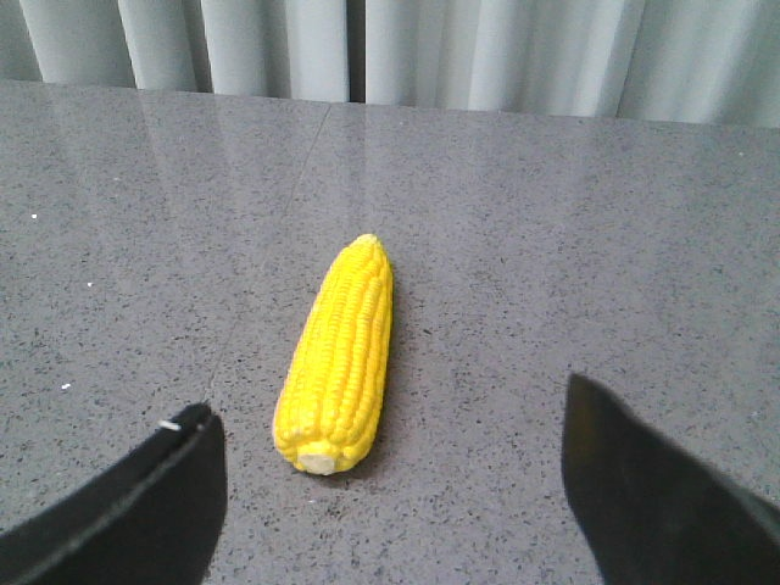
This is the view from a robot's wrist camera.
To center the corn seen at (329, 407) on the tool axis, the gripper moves 0.030 metres left and 0.083 metres down.
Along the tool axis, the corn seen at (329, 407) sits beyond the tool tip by 0.142 metres.
